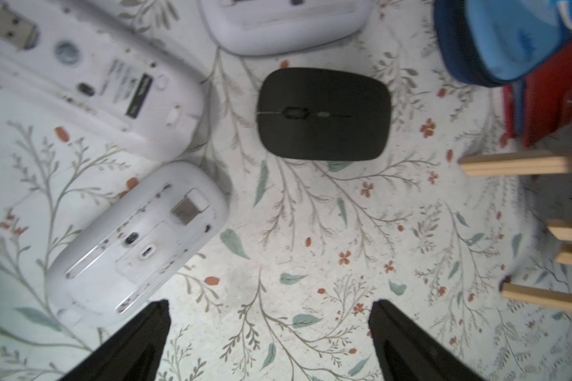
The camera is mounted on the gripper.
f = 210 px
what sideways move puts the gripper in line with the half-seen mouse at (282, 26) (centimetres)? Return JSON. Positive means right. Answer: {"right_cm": 0.9}
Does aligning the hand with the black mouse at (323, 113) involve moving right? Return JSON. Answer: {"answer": true}
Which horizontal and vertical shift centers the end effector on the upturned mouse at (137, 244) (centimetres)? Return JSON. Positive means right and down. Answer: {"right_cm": -7.6, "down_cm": -0.4}
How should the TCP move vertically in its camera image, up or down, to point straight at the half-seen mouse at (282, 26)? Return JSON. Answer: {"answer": "up"}
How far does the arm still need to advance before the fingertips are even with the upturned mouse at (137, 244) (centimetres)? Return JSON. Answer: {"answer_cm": 3.6}
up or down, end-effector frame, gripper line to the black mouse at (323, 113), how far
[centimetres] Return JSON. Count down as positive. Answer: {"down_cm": -6.6}
